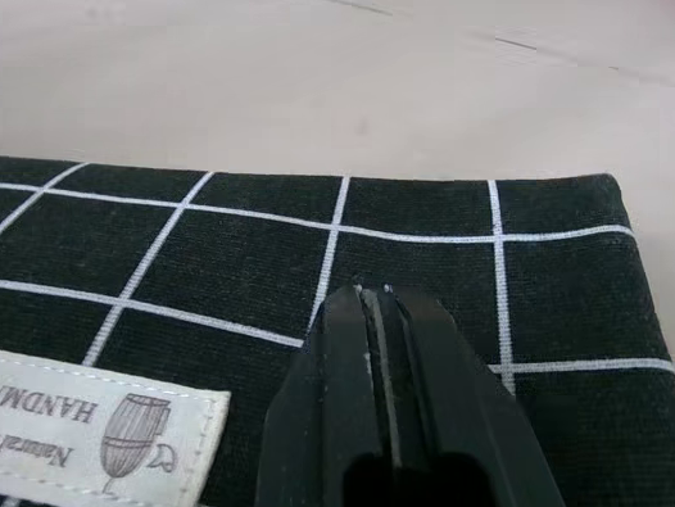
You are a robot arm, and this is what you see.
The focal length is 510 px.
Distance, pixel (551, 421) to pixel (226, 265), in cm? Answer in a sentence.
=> It's about 7.5 centimetres.
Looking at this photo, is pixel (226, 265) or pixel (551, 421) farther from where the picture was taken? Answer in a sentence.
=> Pixel (226, 265) lies farther out.
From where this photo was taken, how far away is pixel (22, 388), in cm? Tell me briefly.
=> Close to 9.5 centimetres.
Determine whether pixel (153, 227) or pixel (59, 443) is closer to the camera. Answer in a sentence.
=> The closer one is pixel (59, 443).
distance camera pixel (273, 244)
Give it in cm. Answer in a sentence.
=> I'd estimate 12.4 centimetres.
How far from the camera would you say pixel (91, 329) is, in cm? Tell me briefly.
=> 10.6 centimetres, roughly.
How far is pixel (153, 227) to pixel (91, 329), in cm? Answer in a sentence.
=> My estimate is 3.2 centimetres.
